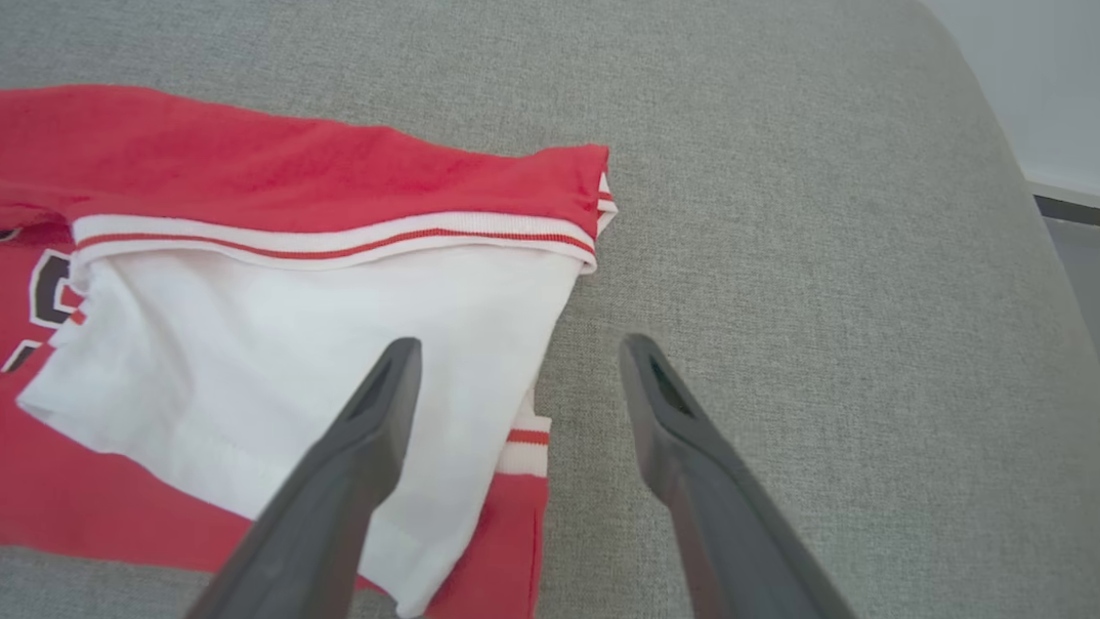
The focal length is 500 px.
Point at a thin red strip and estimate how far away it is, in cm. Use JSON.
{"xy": [434, 231], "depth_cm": 16.5}
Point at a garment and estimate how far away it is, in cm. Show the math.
Position in the image: (174, 174)
Endpoints: (195, 567), (252, 113)
Apparent span = √((252 − 195)² + (567 − 113)²) = 458 px
Physical span ≈ 15.9 cm
Distance from the camera = focal length × physical span / apparent span = 500 × 15.9 / 458 = 17.4 cm
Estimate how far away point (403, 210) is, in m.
0.17
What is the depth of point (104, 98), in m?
0.18
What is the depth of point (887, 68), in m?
0.29
